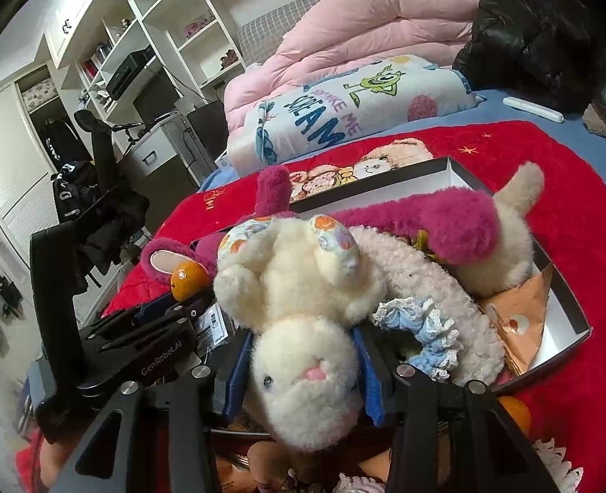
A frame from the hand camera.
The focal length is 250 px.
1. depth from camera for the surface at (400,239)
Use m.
Around 0.126 m
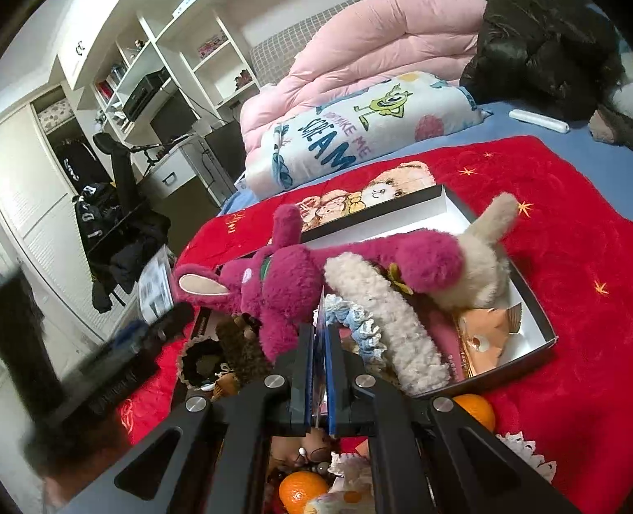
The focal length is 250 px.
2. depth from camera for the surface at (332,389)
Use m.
Around 0.074 m
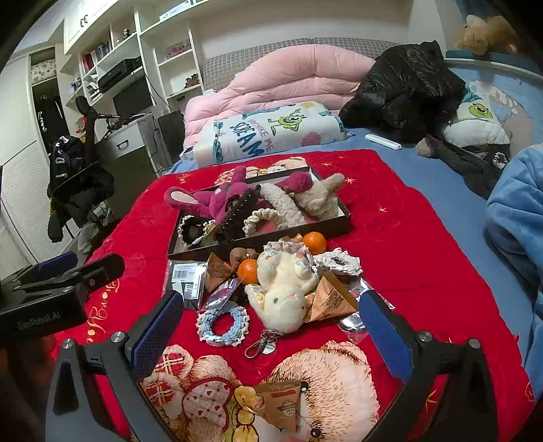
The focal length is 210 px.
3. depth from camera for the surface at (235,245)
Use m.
Around 0.325 m
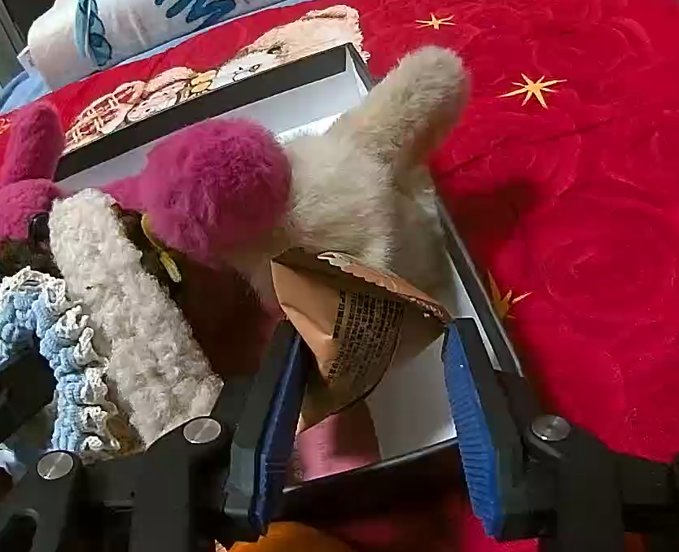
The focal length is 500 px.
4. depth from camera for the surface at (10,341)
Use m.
Around 0.132 m
